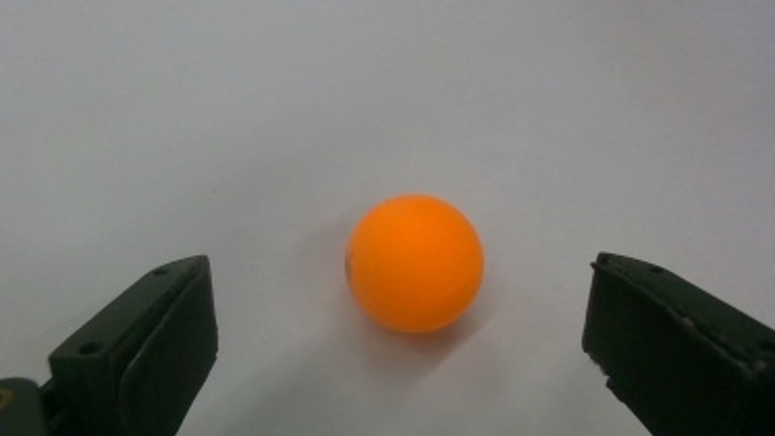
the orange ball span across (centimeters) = 3.7
